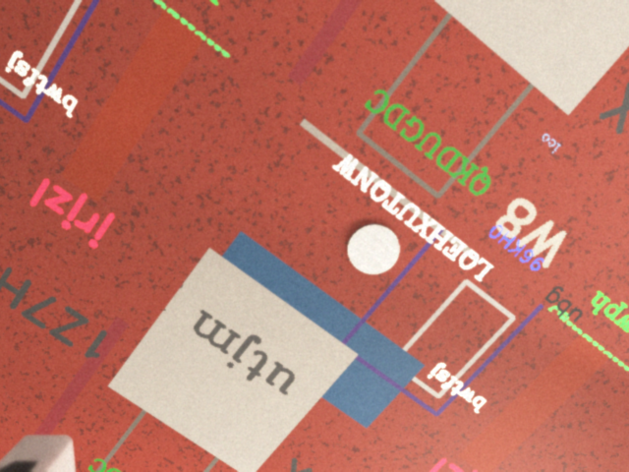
[INFO] the surface at (45, 55) camera depth: 18.9 centimeters
[INFO] farther one between the surface at (522, 34) and the surface at (540, 384): the surface at (540, 384)
[INFO] the surface at (381, 340) distance from viewpoint: 21.0 centimeters
[INFO] the coin at (373, 249) depth (from camera): 19.8 centimeters
